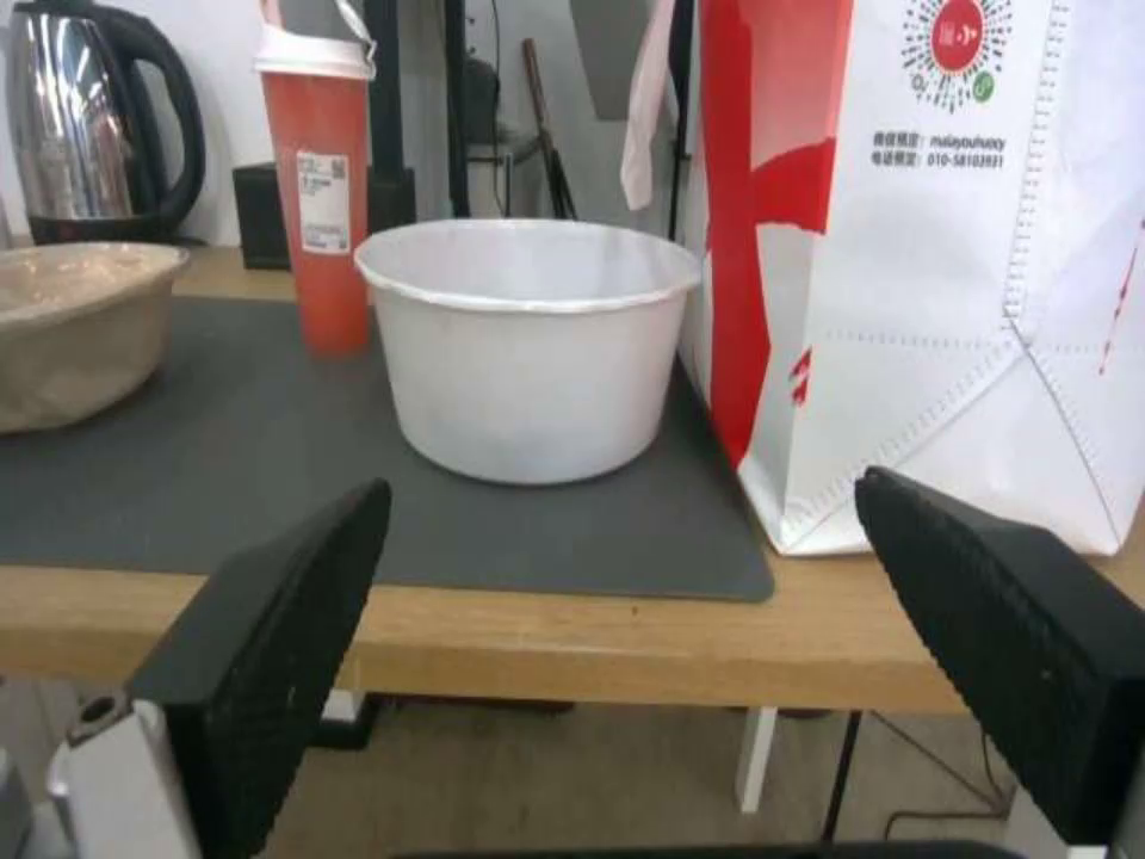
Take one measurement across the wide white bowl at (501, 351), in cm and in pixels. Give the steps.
Actual size ≈ 17.5 cm
Opposite edges: (385, 351), (673, 351)
Apparent size = 673 − 385 = 288 px
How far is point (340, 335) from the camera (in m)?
0.52
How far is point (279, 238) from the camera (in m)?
0.74
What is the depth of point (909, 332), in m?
0.27
